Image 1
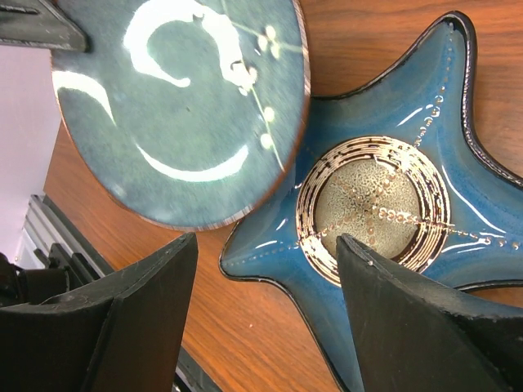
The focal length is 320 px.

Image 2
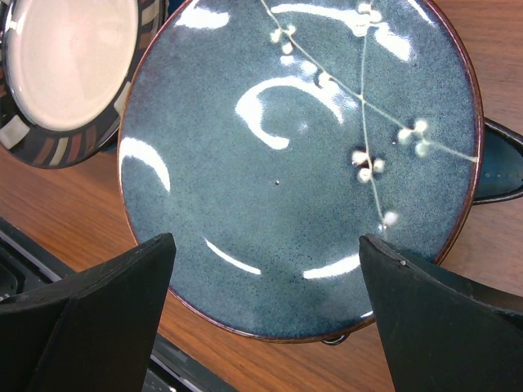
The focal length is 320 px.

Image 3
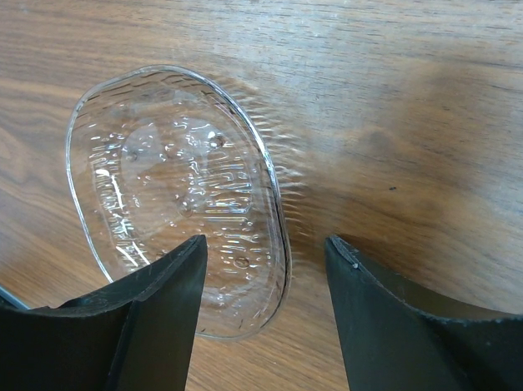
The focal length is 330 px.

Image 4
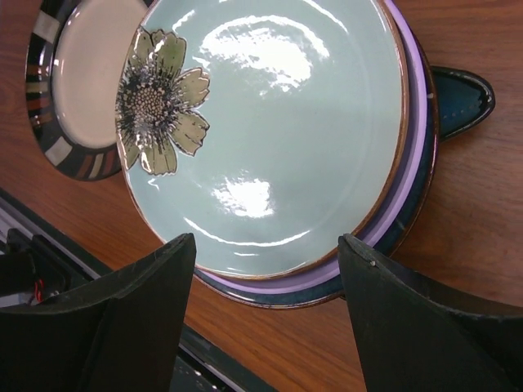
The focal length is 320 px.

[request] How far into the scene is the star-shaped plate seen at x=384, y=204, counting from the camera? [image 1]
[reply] The distance between the lens and the star-shaped plate seen at x=384, y=204 is 20.8 centimetres.
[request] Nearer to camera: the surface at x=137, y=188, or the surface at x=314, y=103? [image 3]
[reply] The surface at x=137, y=188 and the surface at x=314, y=103 differ in depth, and the closer of them is the surface at x=314, y=103.
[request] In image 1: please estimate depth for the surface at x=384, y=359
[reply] From the lens, the surface at x=384, y=359 is about 8.9 centimetres away.
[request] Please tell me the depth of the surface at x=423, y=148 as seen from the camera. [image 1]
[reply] The z-distance from the camera to the surface at x=423, y=148 is 19.5 centimetres.
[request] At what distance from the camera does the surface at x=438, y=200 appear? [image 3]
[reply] Judging by eye, the surface at x=438, y=200 is 12.4 centimetres from the camera.
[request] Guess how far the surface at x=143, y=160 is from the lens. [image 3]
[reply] The surface at x=143, y=160 sits 19.0 centimetres from the camera.
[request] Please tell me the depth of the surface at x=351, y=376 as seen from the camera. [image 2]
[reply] The camera is separated from the surface at x=351, y=376 by 21.6 centimetres.
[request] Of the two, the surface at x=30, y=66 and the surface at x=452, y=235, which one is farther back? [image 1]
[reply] Between the surface at x=452, y=235 and the surface at x=30, y=66, the one that lies farther from the camera is the surface at x=30, y=66.
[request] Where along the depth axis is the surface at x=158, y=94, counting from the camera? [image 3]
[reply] The surface at x=158, y=94 lies at roughly 17.2 centimetres from the camera.
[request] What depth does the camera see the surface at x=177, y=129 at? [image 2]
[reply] The camera depth at the surface at x=177, y=129 is 21.4 centimetres.
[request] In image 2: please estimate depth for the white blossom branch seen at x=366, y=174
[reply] Along the camera's viewing axis, the white blossom branch seen at x=366, y=174 is 16.8 centimetres out.
